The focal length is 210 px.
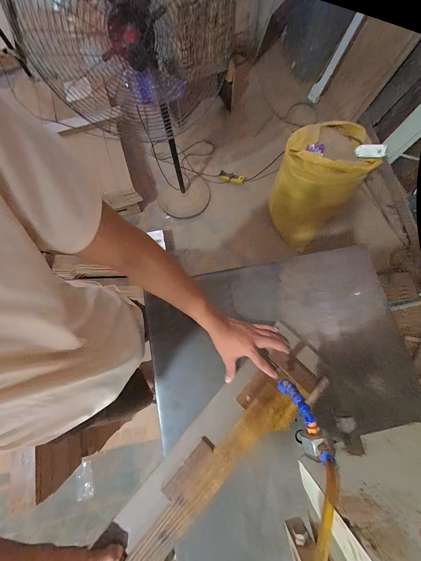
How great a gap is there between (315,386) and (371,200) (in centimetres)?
185.2

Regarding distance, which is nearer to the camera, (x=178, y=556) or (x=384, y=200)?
(x=178, y=556)

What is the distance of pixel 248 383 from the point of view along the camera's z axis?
1.430 ft

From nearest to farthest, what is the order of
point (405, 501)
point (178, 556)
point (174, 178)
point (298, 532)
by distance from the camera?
point (405, 501) < point (298, 532) < point (178, 556) < point (174, 178)

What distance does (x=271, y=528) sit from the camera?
406mm

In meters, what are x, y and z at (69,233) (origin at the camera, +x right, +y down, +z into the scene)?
(-0.139, -0.046, 0.204)

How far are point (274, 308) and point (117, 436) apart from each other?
1184 millimetres

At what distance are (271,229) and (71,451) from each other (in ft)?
5.167

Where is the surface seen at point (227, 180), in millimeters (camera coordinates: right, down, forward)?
(135, -794, 1637)

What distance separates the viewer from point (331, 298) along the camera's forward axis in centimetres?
50.7

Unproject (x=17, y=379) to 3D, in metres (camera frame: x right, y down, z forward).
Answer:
(-0.195, 0.100, 0.207)

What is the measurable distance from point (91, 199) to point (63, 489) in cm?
171.6

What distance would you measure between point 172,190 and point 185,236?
343 millimetres

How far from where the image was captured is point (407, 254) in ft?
4.738

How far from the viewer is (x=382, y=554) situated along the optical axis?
0.475ft

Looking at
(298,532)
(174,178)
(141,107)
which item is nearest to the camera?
(298,532)

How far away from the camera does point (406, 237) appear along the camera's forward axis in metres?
1.467

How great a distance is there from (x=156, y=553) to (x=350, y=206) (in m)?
2.247

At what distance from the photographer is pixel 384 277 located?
1.503m

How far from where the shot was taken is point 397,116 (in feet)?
5.148

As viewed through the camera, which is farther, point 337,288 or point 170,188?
point 170,188

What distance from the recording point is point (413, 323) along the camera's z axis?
0.782 meters

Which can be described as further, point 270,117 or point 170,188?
point 270,117
